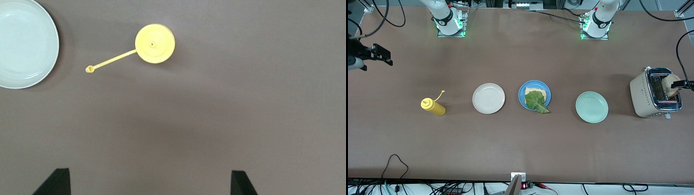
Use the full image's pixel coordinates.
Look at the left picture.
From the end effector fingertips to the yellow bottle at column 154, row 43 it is 11 in.
